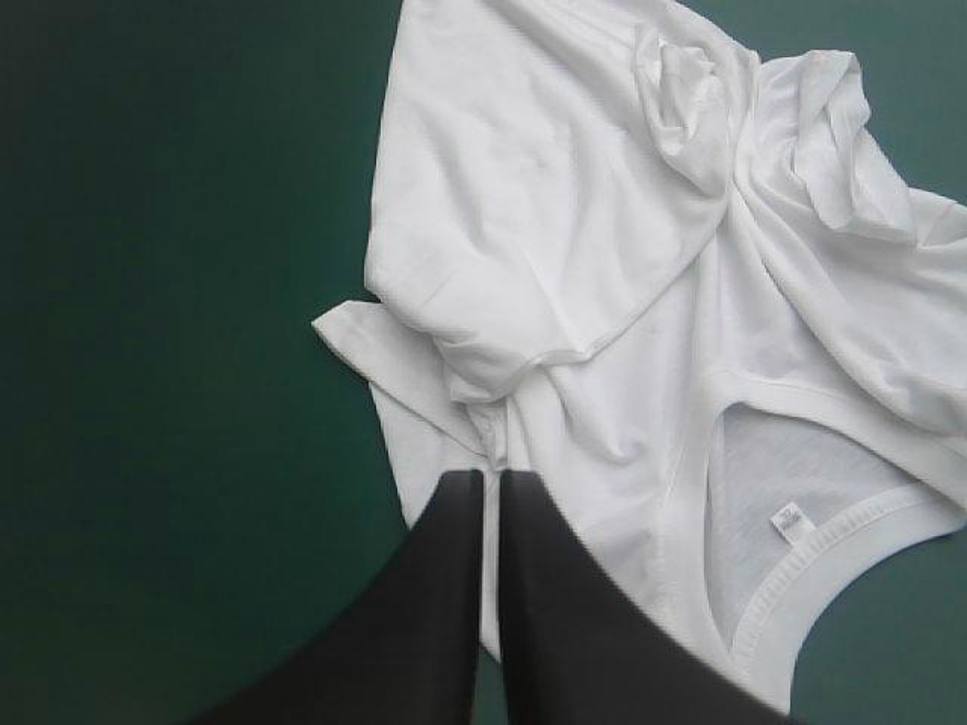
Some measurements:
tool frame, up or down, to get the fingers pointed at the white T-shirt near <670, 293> down
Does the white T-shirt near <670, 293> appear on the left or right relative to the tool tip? right
